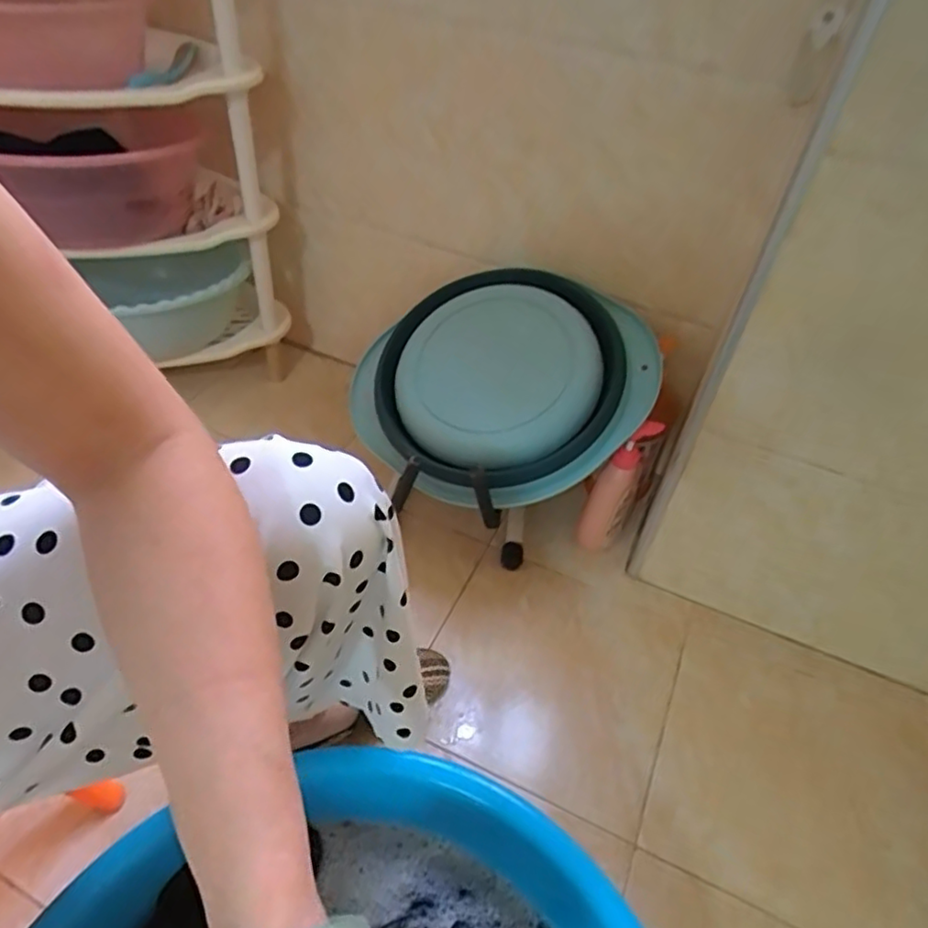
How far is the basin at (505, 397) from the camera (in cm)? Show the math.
Opposite edges: (349, 393), (660, 393)
Actual size ≈ 42.3 cm
Size in the image = 660 - 349 = 311 px
Focal length ≈ 640 px
Distance = focal length × actual size / size in the image = 640 × 42.3 / 311 = 87.0 cm
